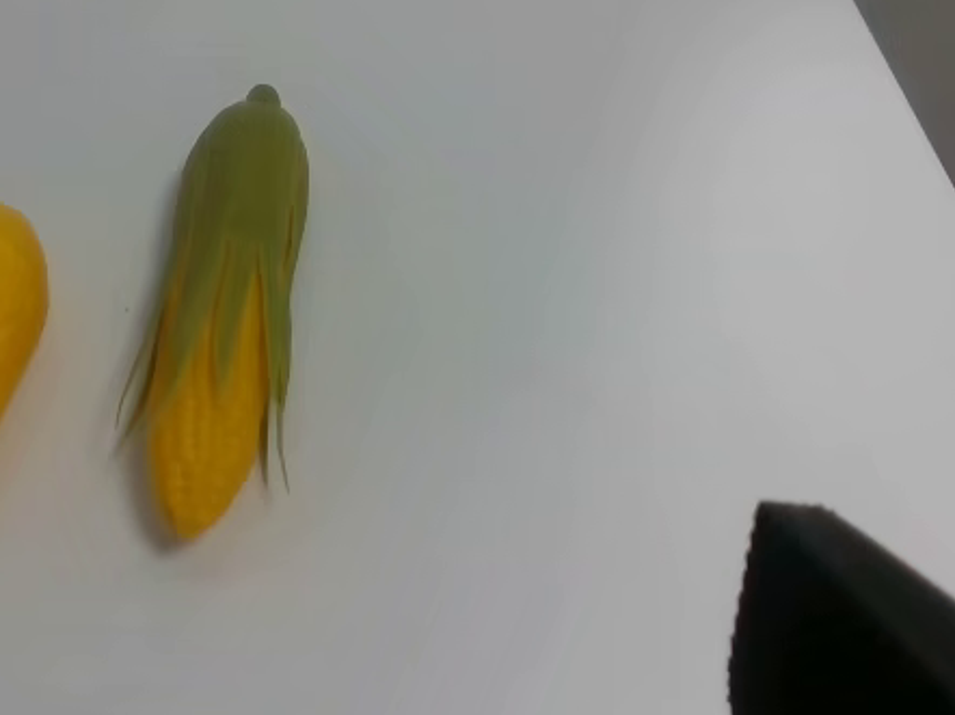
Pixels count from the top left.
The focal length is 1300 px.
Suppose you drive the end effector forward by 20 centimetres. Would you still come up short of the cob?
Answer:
Yes
